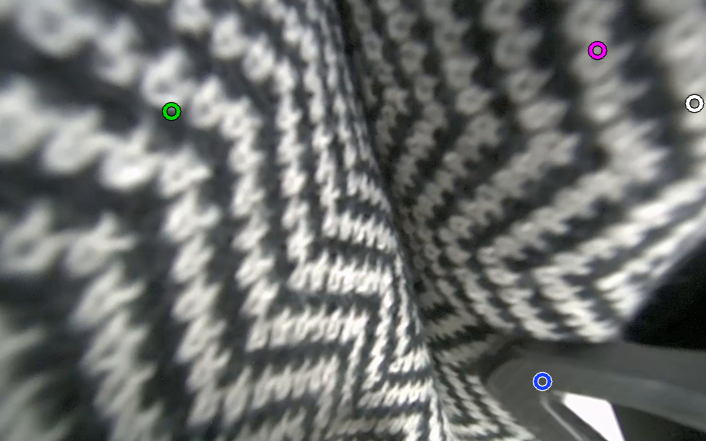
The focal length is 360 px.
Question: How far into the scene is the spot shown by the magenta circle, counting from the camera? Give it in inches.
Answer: 2.0 inches

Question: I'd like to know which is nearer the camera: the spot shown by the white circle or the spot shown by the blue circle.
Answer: the spot shown by the white circle

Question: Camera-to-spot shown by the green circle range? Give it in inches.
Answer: 2.0 inches

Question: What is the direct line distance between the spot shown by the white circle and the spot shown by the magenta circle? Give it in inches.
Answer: 0.6 inches

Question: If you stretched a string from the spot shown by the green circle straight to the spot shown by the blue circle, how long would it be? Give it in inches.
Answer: 3.9 inches

